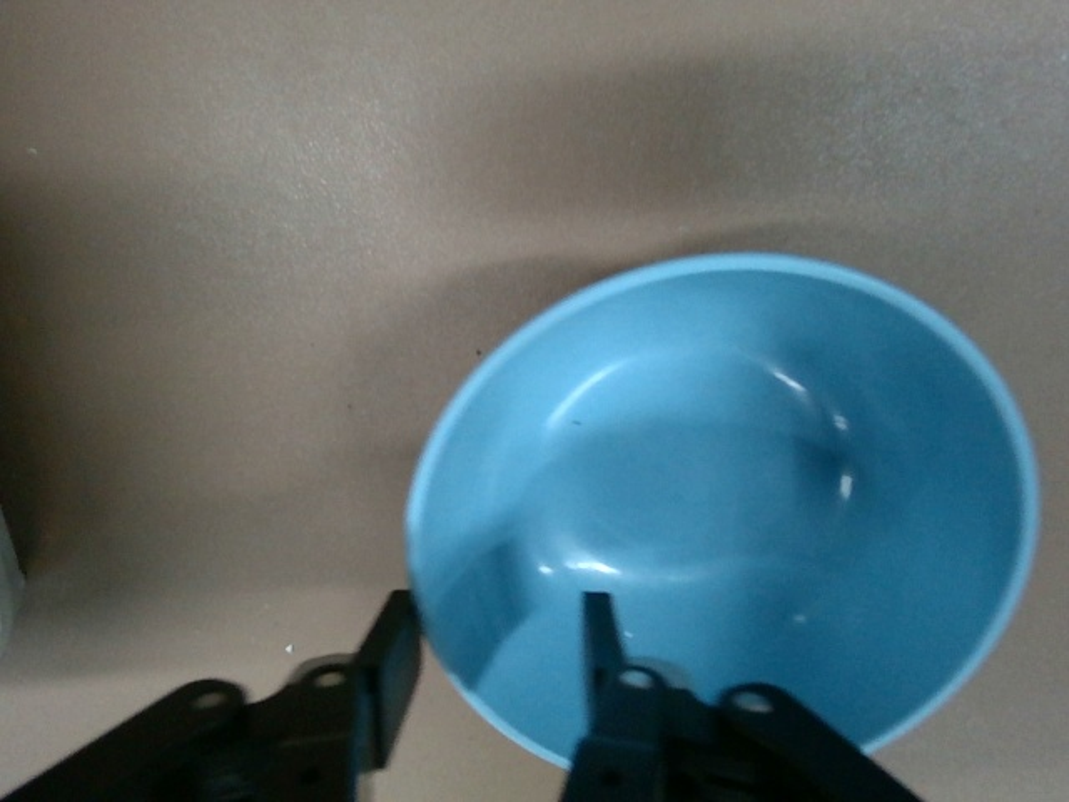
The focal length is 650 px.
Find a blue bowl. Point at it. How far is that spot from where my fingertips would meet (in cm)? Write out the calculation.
Where the fingertips would meet: pixel (499, 653), depth ≈ 16.4 cm
Blue bowl: pixel (755, 446), depth ≈ 17.1 cm
Ahead = object depth - fingertip depth = 17.1 - 16.4 = 0.7 cm
Right of the fingertips ≈ 6.7 cm
Down from the fingertips ≈ -5.2 cm
Straight-line distance = √(ahead² + right² + down²) = √(0.7² + 6.7² + (-5.2)²) = 8.5 cm
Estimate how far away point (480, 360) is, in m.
0.177
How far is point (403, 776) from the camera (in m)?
0.233
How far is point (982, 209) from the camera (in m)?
0.161
